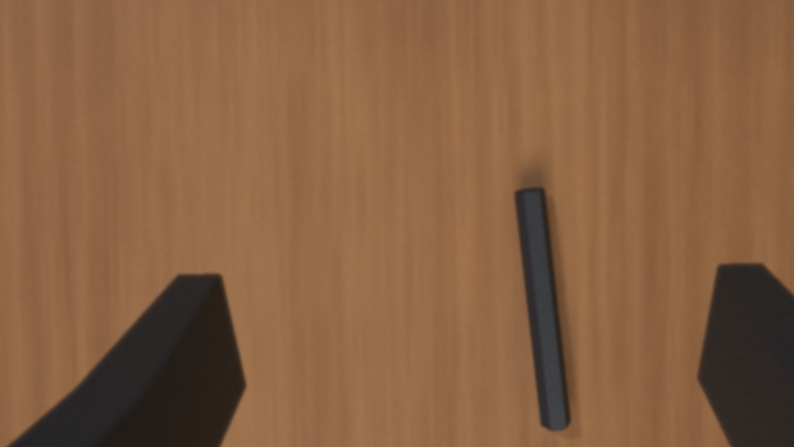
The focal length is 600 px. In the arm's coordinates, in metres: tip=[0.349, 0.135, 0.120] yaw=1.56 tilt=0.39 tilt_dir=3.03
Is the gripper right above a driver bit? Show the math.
Driver bit: at (542, 308)
Spot straight below the gripper: (456, 242)
Offset right in the picture ≈ 0.020 m
Offset up in the picture ≈ -0.015 m
Picture right, in the arm's axes = (cos(yaw), sin(yaw)) = (cos(1.56), sin(1.56)) = (0.011, 1.000)
Picture up, in the arm's axes = (-sin(yaw), cos(yaw)) = (-1.000, 0.011)
Move = offset right × picture right + offset up × picture up = 0.020 × (0.011, 1.000) + (-0.015) × (-1.000, 0.011) = (0.015, 0.020) m
Target = tip + move = (0.349, 0.135) + (0.015, 0.020) = (0.364, 0.155) m
Distance to move = √(0.015² + 0.020²) = 0.025 m
Lined up (within 0.02 m)? 0.025 ≥ 0.02, so no
